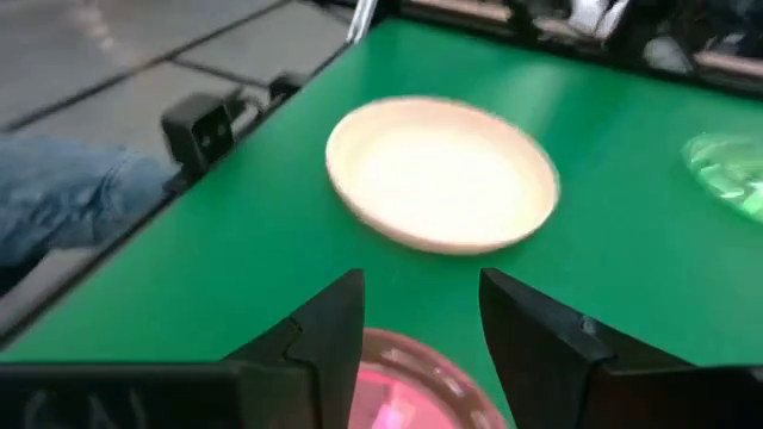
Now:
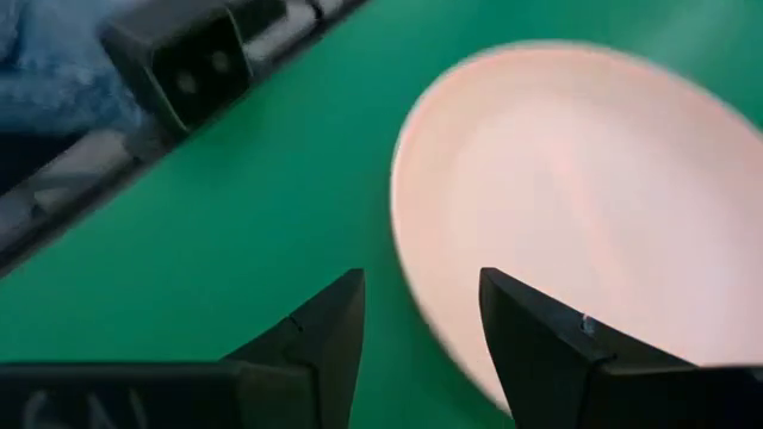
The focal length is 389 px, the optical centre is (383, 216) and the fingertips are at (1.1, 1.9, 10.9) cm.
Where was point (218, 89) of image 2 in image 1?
[218, 147]
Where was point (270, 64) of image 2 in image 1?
[239, 137]
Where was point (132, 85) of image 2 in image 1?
[175, 146]
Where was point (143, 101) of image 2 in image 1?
[181, 158]
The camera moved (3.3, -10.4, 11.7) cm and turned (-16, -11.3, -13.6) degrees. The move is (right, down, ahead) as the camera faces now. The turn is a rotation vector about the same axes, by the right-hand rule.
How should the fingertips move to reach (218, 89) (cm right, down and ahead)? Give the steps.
In image 1: (218, 147)
Lens distortion: small
Without the rotation = (218, 147) rotated by (16, 11.3, 13.6) degrees = (325, 3)
Parallax in x = 325 - 218 = 107 px
Pixels from centre = 325 - 383 = -58 px
Depth = (focal length * move right - pixels from centre * move ahead) / parallax = (389 * 3.3 - (-58) * 11.7) / 107 = (1283.7 - (-678.6)) / 107 = 1962.3 / 107 = 18.3 cm
Right of the camera = (x - centre x) * depth / focal length = (218 - 383) * 18.3 / 389 = -7.8 cm
Down from the camera = (y - centre y) * depth / focal length = (89 - 216) * 18.3 / 389 = -6.0 cm
Offset = (right, down, depth) - fingertips = (-7.8, -6.0, 18.3) - (1.1, 1.9, 10.9) = (-8.9, -7.9, 7.4) cm
Between the fingers? no
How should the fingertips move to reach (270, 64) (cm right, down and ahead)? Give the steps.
In image 1: (239, 137)
Lens distortion: small
Without the rotation = (239, 137) rotated by (16, 11.3, 13.6) degrees = (347, -4)
Parallax in x = 347 - 270 = 77 px
Pixels from centre = 347 - 383 = -36 px
Depth = (focal length * move right - pixels from centre * move ahead) / parallax = (389 * 3.3 - (-36) * 11.7) / 77 = (1283.7 - (-421.2)) / 77 = 1704.9 / 77 = 22.1 cm
Right of the camera = (x - centre x) * depth / focal length = (270 - 383) * 22.1 / 389 = -6.4 cm
Down from the camera = (y - centre y) * depth / focal length = (64 - 216) * 22.1 / 389 = -8.6 cm
Offset = (right, down, depth) - fingertips = (-6.4, -8.6, 22.1) - (1.1, 1.9, 10.9) = (-7.5, -10.5, 11.2) cm
Between the fingers? no
